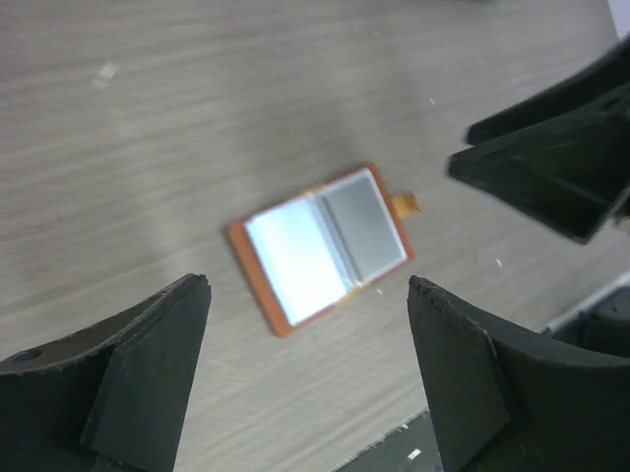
deeper of the point at (443, 298) and the point at (207, 456)	the point at (207, 456)
depth reading for the point at (91, 27)	28.9cm
the point at (513, 444) depth value	7.3cm
